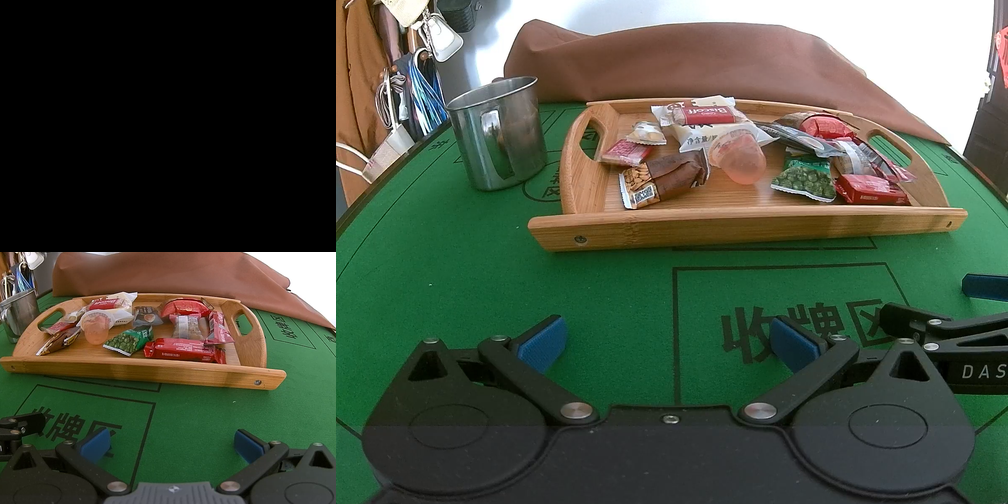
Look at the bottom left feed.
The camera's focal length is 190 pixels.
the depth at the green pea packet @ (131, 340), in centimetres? The depth of the green pea packet @ (131, 340) is 21.7 cm.
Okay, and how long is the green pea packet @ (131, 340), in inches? The estimated length of the green pea packet @ (131, 340) is 2.1 in.
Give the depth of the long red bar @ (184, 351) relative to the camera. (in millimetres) Looking through the camera, the long red bar @ (184, 351) is about 211 mm away.
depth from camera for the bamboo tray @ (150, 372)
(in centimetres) In camera coordinates, the bamboo tray @ (150, 372) has a depth of 19.3 cm.
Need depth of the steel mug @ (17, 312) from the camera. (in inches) In camera coordinates, the steel mug @ (17, 312) has a depth of 9.9 in.
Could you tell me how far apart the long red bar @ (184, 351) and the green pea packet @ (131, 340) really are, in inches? The distance of the long red bar @ (184, 351) from the green pea packet @ (131, 340) is about 2.5 in.
